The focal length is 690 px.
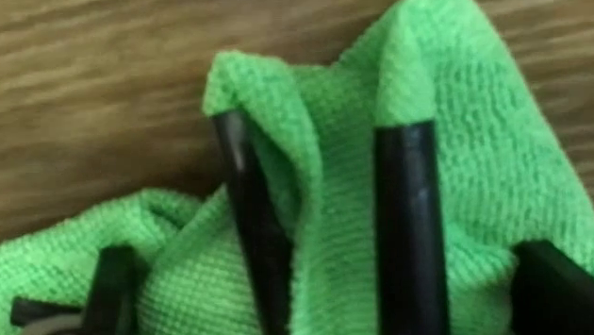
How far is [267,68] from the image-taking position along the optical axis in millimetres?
143

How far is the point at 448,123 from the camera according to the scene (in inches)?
5.87

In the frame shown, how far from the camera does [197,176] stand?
16.1cm

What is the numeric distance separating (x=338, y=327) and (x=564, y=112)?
71 mm

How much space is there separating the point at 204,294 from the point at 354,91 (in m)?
0.06

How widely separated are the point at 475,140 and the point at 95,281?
0.273 ft

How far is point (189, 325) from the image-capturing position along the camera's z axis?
0.15 m

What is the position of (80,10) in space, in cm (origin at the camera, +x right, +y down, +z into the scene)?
(-4.7, -3.4, 14.8)

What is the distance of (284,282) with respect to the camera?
14.6cm

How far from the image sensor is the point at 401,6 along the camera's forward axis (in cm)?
14.2

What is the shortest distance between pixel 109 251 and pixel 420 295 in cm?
6.5

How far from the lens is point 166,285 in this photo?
14.9 centimetres

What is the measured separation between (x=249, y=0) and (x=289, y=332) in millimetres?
72

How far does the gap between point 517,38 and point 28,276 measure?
121mm

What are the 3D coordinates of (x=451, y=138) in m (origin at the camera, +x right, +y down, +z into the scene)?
(0.032, -0.006, 0.150)

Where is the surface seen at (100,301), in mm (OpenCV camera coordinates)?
(-37, 25, 126)

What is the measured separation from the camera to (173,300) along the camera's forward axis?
0.15 m

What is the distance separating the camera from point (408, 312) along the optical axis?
13.2cm
